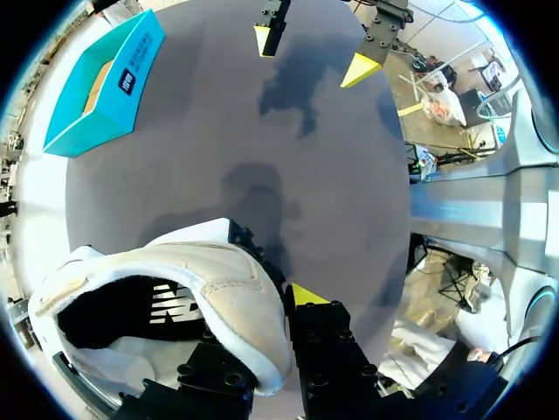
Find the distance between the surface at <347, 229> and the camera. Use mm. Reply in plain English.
The surface at <347, 229> is at a depth of 350 mm.
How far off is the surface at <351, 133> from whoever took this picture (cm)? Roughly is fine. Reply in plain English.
The z-distance from the camera to the surface at <351, 133> is 34 cm.
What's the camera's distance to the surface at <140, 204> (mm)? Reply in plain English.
Measured from the camera, the surface at <140, 204> is 305 mm away.
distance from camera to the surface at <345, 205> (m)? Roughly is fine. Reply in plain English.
In camera coordinates, the surface at <345, 205> has a depth of 0.35 m.
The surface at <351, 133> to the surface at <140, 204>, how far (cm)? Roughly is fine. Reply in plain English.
The surface at <140, 204> lies at a distance from the surface at <351, 133> of about 47 cm.
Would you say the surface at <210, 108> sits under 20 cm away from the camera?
No.
